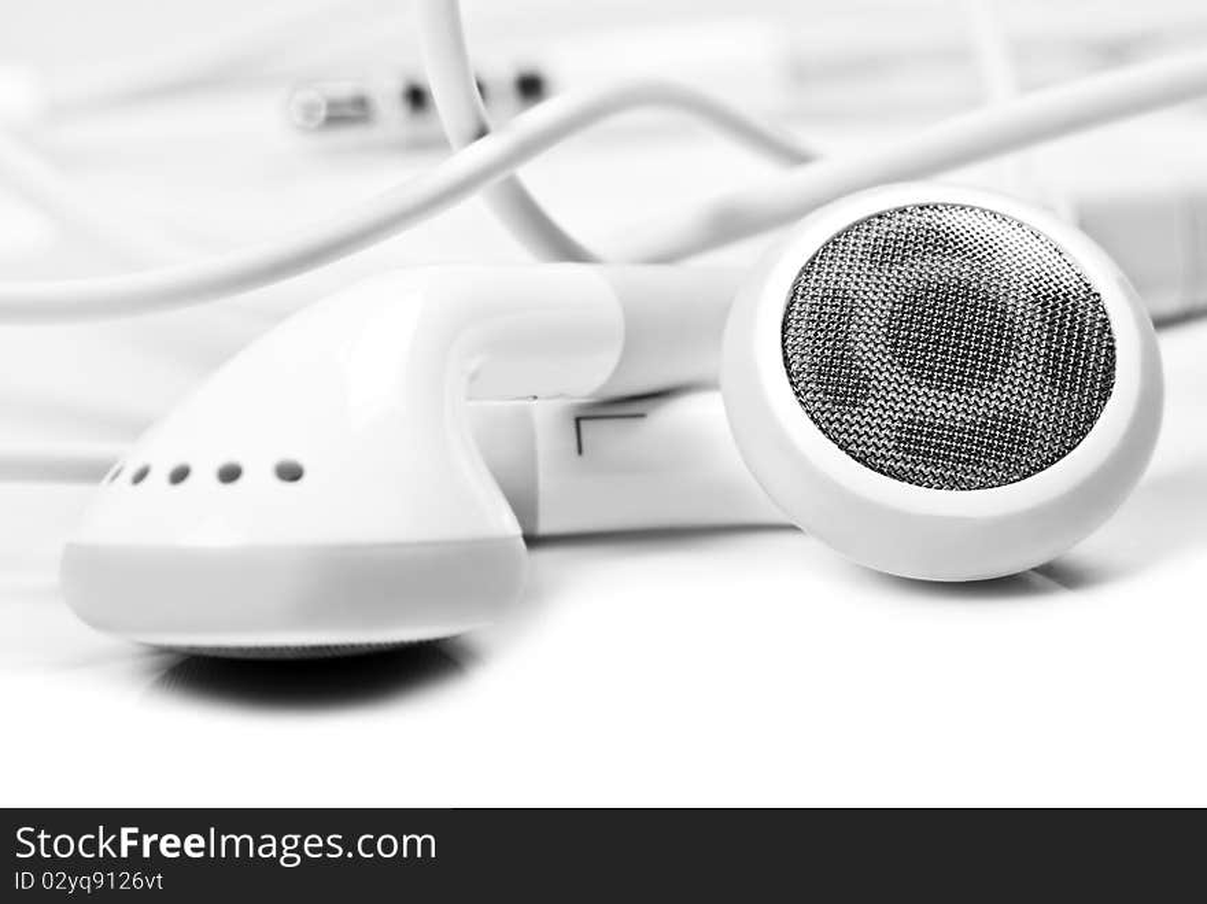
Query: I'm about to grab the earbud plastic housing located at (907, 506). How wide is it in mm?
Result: The earbud plastic housing located at (907, 506) is approximately 17 millimetres in width.
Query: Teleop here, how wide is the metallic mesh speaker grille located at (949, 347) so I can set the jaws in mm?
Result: The estimated width of the metallic mesh speaker grille located at (949, 347) is 13 millimetres.
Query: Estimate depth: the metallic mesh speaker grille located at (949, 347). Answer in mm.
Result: Measured from the camera, the metallic mesh speaker grille located at (949, 347) is 77 millimetres away.
